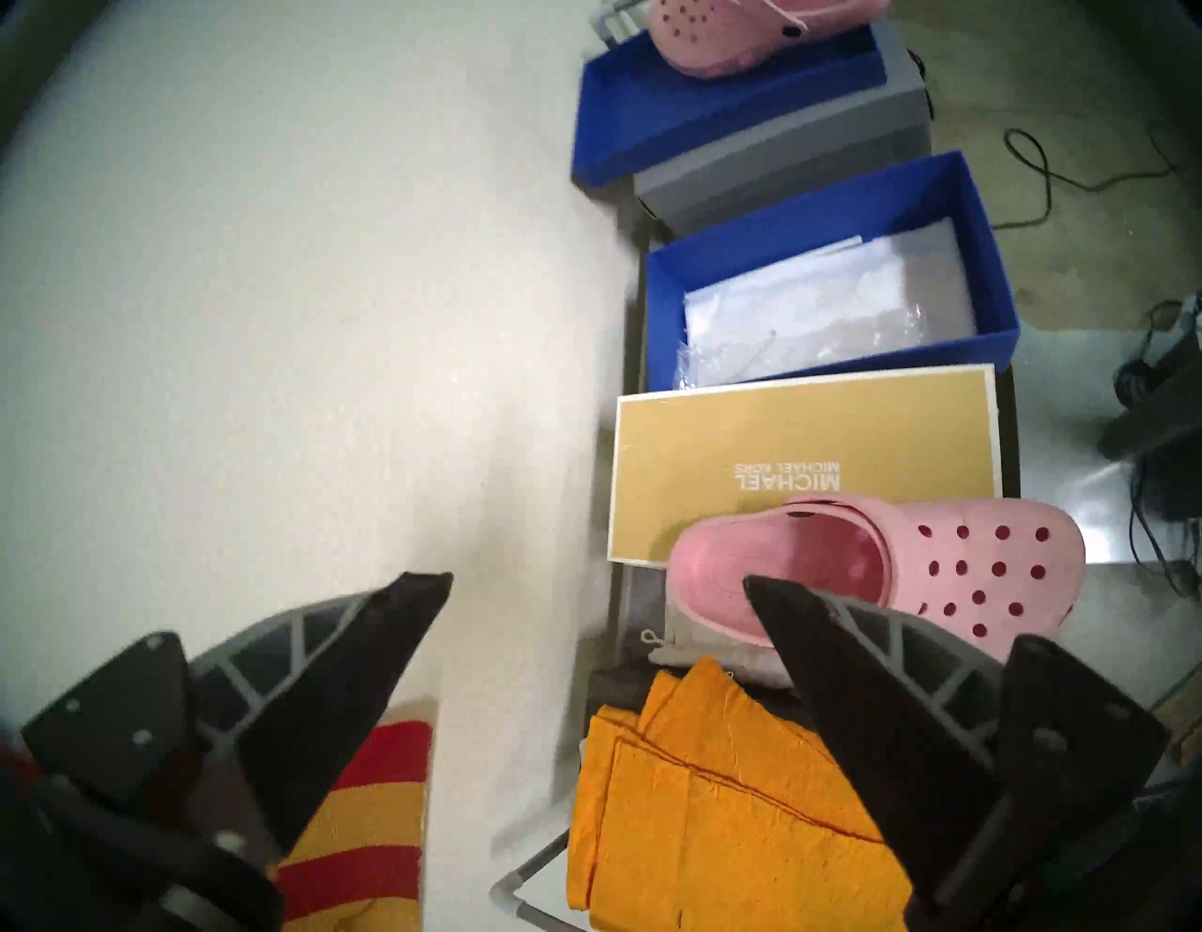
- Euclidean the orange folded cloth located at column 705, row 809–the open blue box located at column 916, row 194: 52.0 cm.
